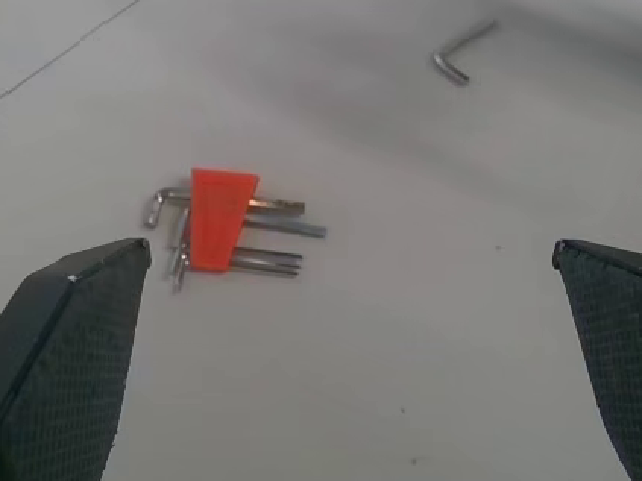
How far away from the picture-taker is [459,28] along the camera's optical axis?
1.114 ft

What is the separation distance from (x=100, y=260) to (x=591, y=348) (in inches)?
2.91

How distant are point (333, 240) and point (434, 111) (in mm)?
96

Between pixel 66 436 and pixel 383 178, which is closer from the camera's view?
pixel 66 436

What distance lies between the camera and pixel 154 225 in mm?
241

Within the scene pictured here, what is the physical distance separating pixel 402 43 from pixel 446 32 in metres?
0.029

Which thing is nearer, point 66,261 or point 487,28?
point 66,261

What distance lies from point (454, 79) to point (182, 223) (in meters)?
0.163

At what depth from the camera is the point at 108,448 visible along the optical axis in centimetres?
8.2

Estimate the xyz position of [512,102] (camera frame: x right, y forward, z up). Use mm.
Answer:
(97, 309, 71)

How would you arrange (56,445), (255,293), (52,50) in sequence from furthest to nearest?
(52,50), (255,293), (56,445)

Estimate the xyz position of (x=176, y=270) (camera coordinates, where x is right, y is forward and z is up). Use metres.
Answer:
(-0.056, 0.232, -0.012)

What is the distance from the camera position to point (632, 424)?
0.083m

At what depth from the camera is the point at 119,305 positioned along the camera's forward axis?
0.286ft

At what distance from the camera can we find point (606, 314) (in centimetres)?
9.0

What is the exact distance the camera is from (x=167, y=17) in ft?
1.045

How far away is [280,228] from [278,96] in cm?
7.9

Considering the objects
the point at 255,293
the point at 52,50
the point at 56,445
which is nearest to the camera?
the point at 56,445

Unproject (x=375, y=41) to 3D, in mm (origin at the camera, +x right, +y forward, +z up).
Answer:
(29, 325, 109)

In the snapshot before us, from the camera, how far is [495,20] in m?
0.348

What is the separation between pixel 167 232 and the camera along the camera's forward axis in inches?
9.47

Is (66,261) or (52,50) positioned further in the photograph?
(52,50)

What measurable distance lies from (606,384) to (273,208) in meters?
0.179
